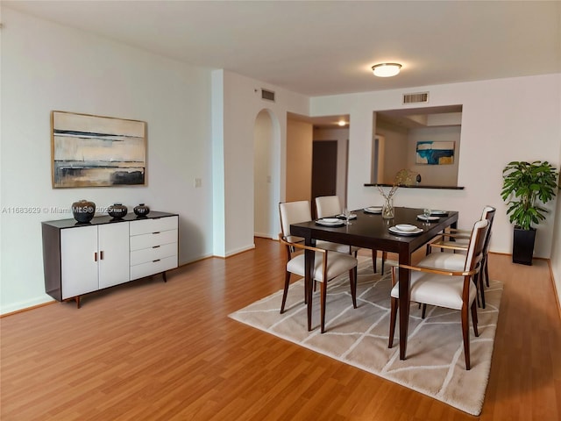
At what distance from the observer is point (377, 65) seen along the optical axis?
452 centimetres

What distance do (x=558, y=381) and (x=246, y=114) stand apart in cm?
458

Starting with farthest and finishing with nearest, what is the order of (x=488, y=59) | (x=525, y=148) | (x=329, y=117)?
(x=329, y=117) → (x=525, y=148) → (x=488, y=59)

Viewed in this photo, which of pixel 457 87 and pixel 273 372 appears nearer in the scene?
pixel 273 372

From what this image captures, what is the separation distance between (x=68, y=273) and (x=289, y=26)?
9.79 feet

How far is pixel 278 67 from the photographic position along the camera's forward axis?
187 inches

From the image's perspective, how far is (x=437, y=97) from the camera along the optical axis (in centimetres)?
569

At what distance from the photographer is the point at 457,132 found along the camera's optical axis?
888 centimetres

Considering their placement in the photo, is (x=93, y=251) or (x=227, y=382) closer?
(x=227, y=382)

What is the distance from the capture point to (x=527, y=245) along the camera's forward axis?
191 inches

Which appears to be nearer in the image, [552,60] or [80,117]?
[80,117]

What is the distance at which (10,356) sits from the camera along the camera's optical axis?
8.09 ft

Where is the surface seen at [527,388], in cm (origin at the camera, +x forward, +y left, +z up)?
(216, -148, -107)

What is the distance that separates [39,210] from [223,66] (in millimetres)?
2784

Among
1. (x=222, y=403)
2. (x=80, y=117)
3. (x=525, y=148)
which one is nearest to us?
(x=222, y=403)

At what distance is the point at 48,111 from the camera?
10.8 ft

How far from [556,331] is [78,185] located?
14.6 ft

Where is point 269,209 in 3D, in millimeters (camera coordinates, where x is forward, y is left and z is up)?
(6461, 197, 24)

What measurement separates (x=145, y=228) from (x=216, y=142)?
5.83 ft

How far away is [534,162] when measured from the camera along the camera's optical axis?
4906 millimetres

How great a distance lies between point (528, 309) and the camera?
3.35m

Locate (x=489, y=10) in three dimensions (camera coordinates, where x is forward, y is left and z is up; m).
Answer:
(2.97, -1.72, 1.64)

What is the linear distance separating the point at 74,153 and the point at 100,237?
2.85 ft
